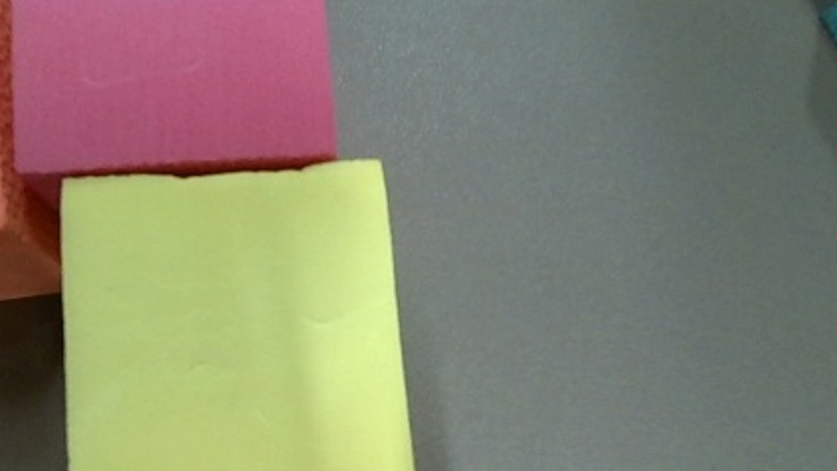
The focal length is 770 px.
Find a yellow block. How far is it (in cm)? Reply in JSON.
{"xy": [236, 384], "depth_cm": 13.4}
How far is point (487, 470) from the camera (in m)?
0.191
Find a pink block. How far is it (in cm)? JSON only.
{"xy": [171, 12], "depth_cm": 14.3}
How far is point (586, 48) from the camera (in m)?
0.208
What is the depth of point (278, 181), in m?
0.140
